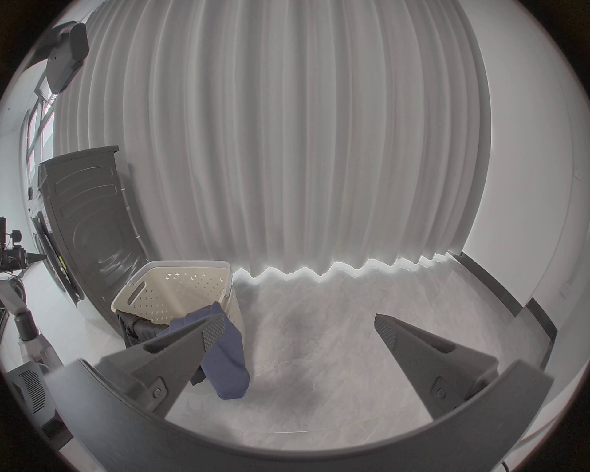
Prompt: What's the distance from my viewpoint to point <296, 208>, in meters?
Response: Maybe 0.783 meters.

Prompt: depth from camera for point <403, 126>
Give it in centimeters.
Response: It's roughly 62.9 centimeters from the lens.

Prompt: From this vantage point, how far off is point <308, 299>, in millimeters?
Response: It's 812 millimeters away.

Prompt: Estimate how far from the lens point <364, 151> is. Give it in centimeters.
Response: Point <364, 151> sits about 68.3 centimeters away.

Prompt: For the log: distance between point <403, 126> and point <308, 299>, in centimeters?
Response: Roughly 104.6 centimeters.

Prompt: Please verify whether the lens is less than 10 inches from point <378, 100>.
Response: nope

